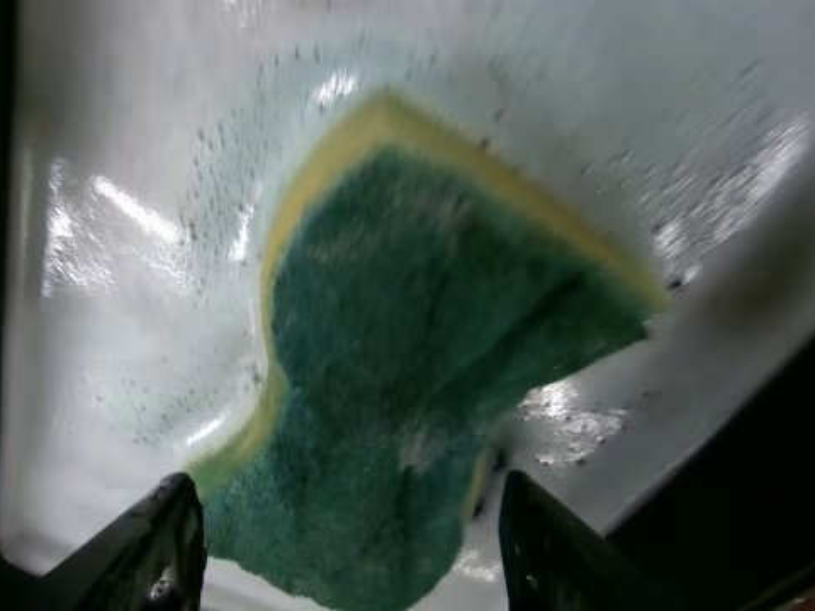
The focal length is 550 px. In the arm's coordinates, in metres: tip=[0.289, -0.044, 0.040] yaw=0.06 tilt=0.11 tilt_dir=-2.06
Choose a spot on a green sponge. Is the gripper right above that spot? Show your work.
Green sponge: pixel (435, 340)
Where the gripper would land: (352, 429)
Error right in the picture ≈ 0.015 m
Error up in the picture ≈ 0.021 m
Picture right, in the arm's axes = (cos(yaw), sin(yaw)) = (cos(0.06), sin(0.06)) = (0.998, 0.060)
Picture up, in the arm's axes = (-sin(yaw), cos(yaw)) = (-0.060, 0.998)
Move = error right × picture right + error up × picture up = 0.015 × (0.998, 0.060) + 0.021 × (-0.060, 0.998) = (0.014, 0.022) m
New position = tip + move = (0.289, -0.044) + (0.014, 0.022) = (0.303, -0.022) m
Length of the move = √(0.014² + 0.022²) = 0.026 m
Lined up (within 0.02 m)? 0.026 ≥ 0.02, so no
